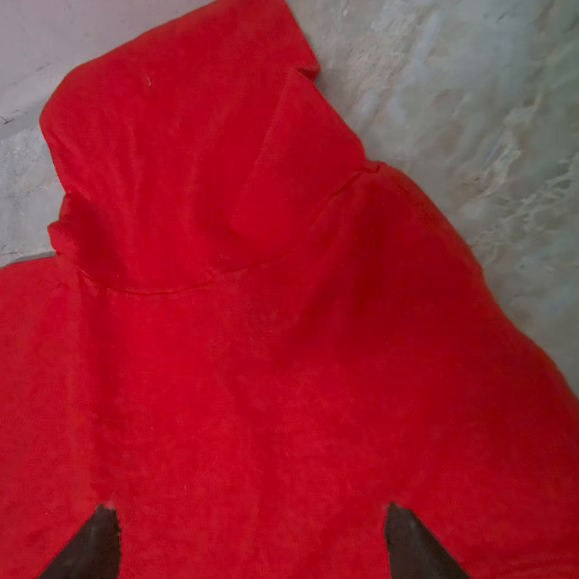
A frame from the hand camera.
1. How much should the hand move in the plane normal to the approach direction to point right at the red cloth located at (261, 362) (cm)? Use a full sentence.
Aligning the claw with the red cloth located at (261, 362) in gripper coordinates takes 0.6 cm to the right and 2.4 cm down.
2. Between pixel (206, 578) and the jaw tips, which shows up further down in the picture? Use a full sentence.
In the picture, pixel (206, 578) appears further down.
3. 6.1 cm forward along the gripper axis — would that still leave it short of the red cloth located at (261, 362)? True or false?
true
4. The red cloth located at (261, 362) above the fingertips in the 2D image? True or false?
True.
